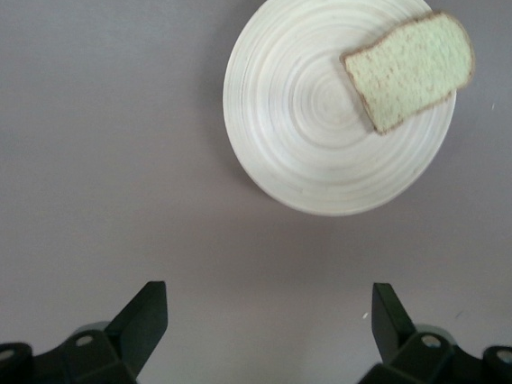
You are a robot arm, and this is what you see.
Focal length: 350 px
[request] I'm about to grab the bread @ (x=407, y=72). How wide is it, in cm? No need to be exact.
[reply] 14 cm
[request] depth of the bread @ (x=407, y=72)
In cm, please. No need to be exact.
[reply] 44 cm
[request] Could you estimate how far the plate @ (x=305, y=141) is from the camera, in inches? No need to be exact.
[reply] 19 in
